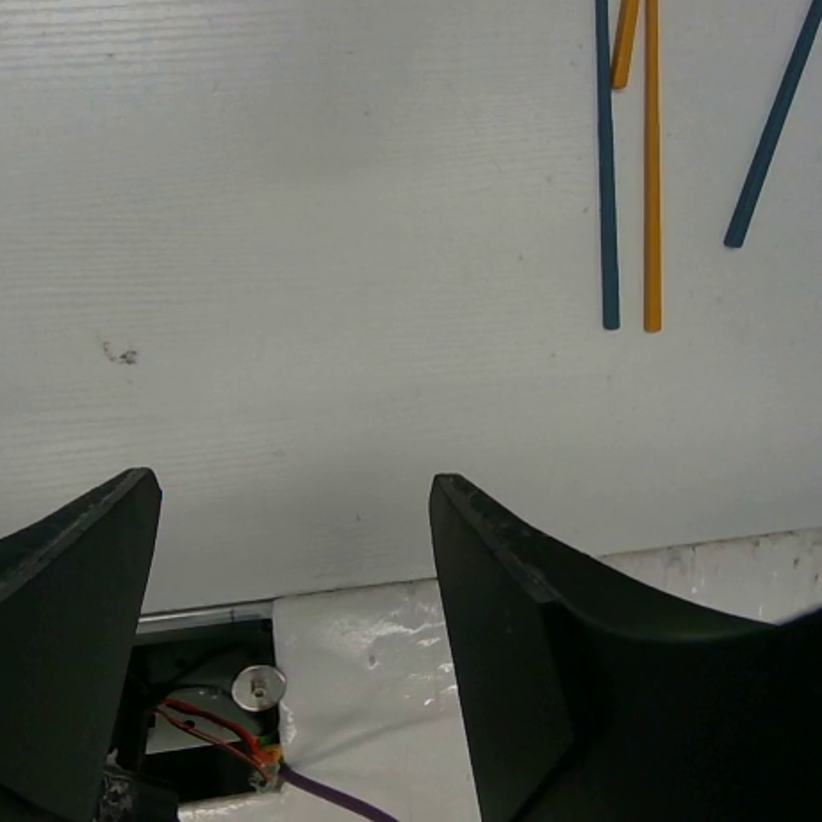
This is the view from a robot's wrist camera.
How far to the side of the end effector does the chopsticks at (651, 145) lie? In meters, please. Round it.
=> Right: 0.17m
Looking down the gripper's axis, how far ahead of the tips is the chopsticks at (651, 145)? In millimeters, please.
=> 230mm
